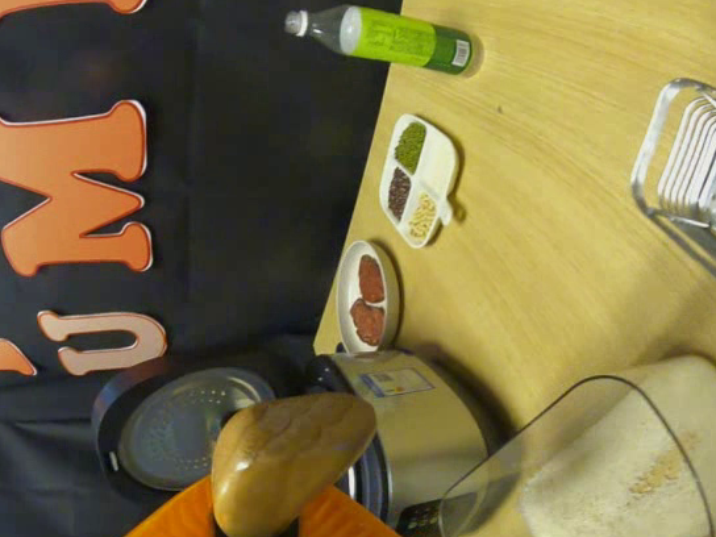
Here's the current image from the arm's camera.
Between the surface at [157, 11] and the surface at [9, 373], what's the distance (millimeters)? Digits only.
1052
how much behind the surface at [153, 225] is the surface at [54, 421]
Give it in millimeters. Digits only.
191
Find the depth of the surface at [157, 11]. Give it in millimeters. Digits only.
446
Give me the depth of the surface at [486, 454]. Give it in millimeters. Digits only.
315
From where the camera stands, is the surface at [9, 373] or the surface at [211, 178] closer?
surface at [211, 178]
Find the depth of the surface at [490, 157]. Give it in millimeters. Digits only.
430
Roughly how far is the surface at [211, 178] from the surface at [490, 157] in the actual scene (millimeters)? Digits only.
462
